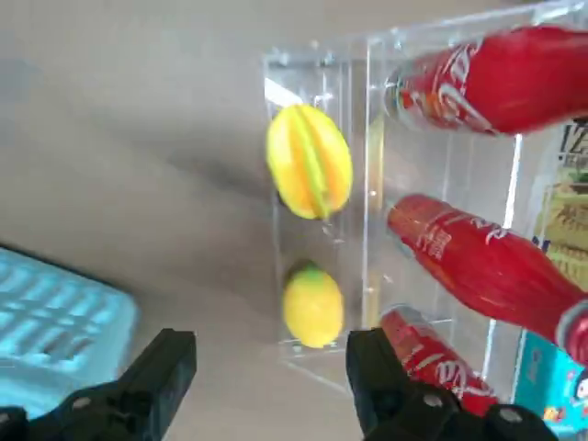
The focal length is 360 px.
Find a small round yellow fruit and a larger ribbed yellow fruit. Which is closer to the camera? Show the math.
Small round yellow fruit: pixel (313, 307), depth ≈ 33.2 cm
Larger ribbed yellow fruit: pixel (310, 172), depth ≈ 29.2 cm
Depths: 29.2 < 33.2
Closer to the camera: larger ribbed yellow fruit
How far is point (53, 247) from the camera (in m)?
0.340
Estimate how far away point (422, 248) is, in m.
0.241
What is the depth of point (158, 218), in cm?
34.8
